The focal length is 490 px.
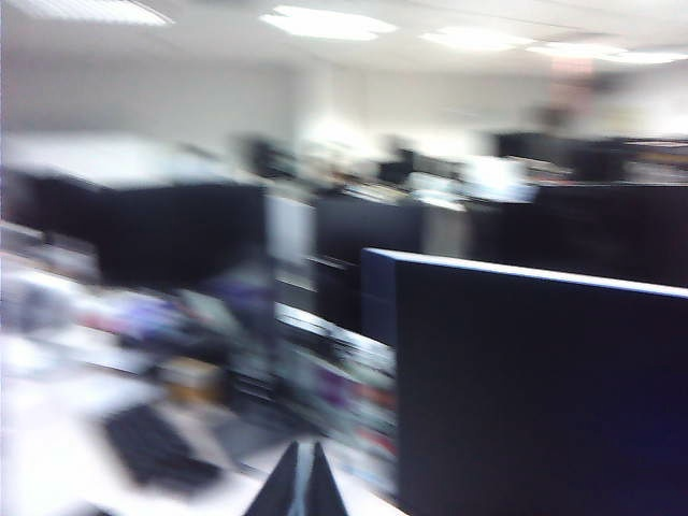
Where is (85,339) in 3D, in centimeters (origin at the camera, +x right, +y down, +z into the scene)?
(-93.1, 29.1, 173.0)

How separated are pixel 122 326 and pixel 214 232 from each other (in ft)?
1.39

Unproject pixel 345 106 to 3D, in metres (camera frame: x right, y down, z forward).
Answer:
(-0.049, -1.548, 5.066)

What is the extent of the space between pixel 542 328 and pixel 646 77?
544.7 centimetres

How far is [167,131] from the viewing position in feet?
15.74

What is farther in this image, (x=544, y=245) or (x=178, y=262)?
(x=178, y=262)

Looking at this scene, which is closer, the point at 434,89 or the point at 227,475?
the point at 227,475

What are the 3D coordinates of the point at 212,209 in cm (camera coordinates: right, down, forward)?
(-36.9, -12.7, 131.0)

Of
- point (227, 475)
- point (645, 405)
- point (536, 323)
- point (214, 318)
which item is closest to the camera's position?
point (645, 405)

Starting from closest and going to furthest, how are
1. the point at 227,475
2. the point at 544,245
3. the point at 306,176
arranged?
the point at 227,475 < the point at 544,245 < the point at 306,176

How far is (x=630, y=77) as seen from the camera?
486.7 centimetres

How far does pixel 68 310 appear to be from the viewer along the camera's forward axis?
4.987 ft

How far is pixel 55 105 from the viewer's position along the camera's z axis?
465.2 centimetres

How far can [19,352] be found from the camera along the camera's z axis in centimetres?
161.8

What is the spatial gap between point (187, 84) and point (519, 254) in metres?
4.49

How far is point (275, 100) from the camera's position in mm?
4945

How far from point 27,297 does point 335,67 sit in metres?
4.18

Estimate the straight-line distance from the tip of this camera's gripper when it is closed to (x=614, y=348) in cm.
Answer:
36.4

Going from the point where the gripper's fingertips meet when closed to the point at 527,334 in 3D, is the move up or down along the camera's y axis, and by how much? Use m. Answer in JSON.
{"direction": "down", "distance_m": 0.033}

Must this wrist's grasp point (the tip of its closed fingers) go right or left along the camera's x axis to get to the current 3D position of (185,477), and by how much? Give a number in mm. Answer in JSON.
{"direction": "left", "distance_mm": 302}

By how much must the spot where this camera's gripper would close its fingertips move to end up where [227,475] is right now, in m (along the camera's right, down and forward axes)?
(-0.235, 0.397, 0.878)

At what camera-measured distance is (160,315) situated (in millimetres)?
1469

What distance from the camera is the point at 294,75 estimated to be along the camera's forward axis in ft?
16.26

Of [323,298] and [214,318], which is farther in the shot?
[214,318]

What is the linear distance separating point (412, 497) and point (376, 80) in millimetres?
4995

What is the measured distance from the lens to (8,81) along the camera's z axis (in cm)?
458.7

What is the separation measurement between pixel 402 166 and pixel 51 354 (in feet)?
10.21
